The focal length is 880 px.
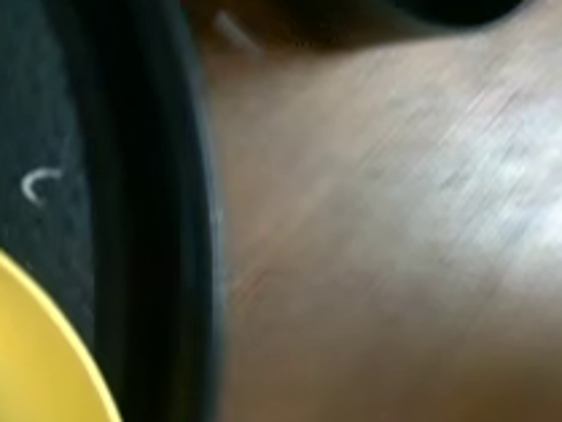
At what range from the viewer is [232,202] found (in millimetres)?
206

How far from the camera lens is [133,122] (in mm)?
190

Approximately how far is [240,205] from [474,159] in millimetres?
65

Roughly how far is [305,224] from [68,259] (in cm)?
5.8

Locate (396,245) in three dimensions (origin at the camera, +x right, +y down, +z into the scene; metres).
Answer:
(0.028, 0.009, 0.222)

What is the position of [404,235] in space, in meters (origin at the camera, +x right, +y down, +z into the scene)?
(0.030, 0.006, 0.223)

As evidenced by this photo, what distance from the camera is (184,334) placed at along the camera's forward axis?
188mm

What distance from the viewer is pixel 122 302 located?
190 millimetres

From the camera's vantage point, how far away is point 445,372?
22.4 centimetres

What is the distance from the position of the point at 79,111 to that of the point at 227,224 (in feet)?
0.141

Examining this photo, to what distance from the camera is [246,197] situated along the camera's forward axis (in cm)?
20.7

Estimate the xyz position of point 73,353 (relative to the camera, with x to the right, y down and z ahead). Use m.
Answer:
(-0.035, 0.024, 0.145)

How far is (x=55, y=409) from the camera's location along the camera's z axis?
15.0cm

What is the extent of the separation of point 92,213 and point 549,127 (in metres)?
0.126

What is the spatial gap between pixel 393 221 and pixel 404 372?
0.122 feet

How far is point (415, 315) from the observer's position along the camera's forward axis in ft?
0.728

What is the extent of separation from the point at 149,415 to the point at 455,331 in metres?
0.083

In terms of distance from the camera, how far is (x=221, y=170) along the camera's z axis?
206 mm
